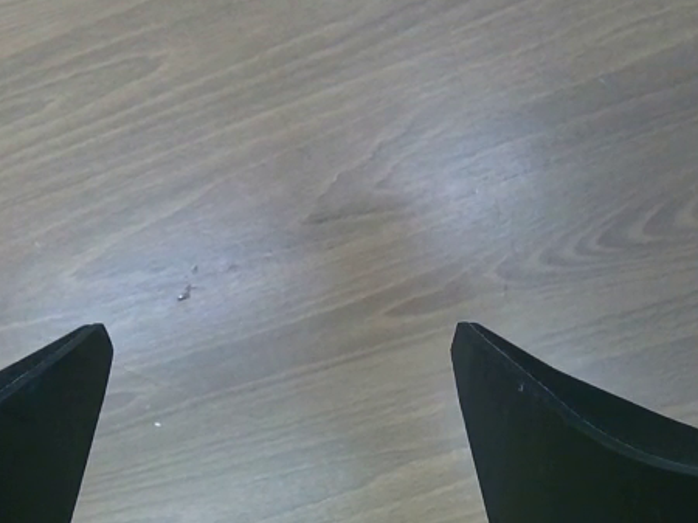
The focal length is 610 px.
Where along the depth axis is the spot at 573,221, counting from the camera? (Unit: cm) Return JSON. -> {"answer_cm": 30.8}
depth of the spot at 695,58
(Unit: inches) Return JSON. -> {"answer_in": 11.8}
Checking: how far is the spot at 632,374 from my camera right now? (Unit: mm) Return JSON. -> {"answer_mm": 312}
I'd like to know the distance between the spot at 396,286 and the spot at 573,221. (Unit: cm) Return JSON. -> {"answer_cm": 9.2}
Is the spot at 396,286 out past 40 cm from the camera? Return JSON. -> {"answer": false}
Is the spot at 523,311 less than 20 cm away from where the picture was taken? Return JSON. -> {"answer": false}
